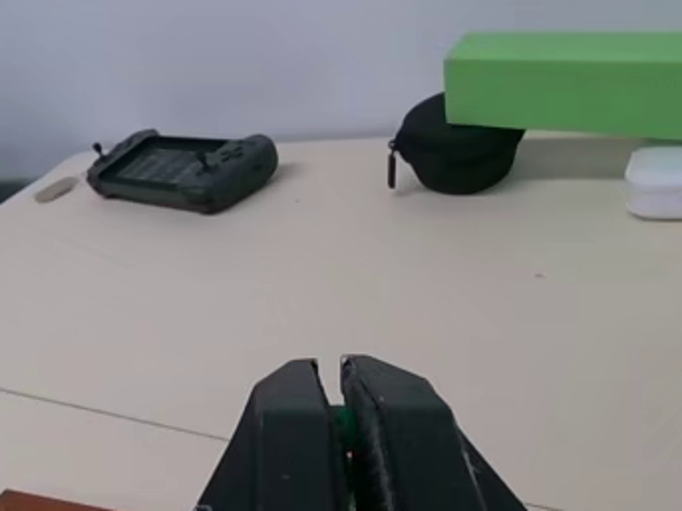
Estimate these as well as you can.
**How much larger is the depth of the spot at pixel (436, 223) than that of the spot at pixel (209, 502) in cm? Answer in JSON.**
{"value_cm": 48.3}

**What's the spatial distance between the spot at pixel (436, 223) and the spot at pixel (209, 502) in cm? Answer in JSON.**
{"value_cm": 49.1}

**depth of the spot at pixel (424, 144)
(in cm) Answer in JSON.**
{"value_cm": 57.0}

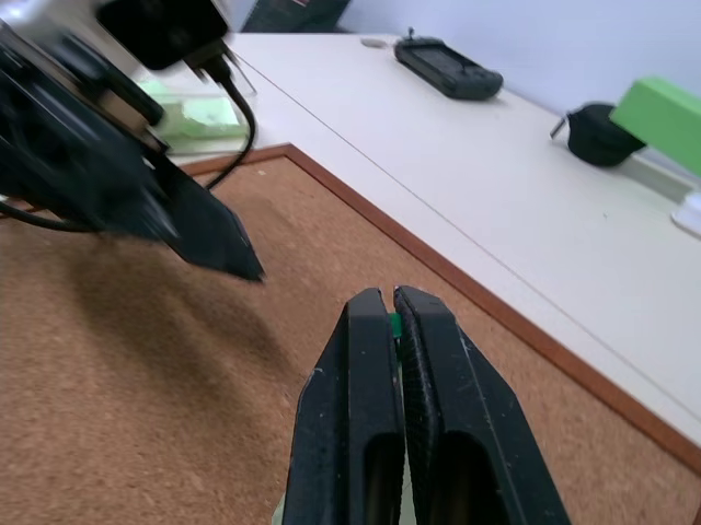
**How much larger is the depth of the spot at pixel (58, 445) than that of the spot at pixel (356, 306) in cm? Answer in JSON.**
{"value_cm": 8.5}

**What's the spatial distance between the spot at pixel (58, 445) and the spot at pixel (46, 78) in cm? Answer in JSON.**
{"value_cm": 13.6}

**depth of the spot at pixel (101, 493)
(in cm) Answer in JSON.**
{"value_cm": 15.9}

